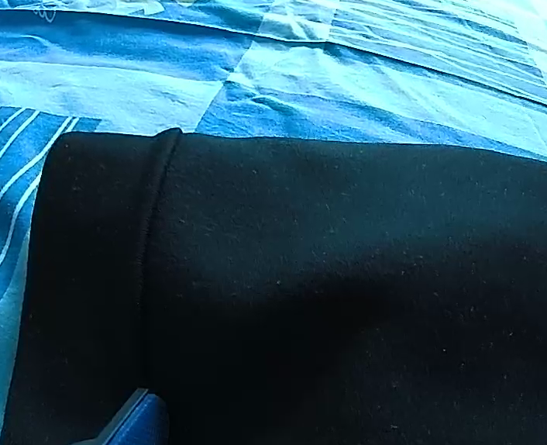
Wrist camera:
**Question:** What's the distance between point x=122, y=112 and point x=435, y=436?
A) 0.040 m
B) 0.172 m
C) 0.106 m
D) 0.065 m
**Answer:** B

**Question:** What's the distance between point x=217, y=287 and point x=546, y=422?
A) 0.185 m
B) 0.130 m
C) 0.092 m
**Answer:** C

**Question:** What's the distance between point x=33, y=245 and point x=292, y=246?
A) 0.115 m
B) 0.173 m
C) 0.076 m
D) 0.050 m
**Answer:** C

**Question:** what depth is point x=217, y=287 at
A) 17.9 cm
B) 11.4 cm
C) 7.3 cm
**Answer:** B

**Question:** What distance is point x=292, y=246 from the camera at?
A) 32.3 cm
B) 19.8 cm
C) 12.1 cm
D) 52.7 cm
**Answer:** C

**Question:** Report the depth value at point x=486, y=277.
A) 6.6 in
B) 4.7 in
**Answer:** B

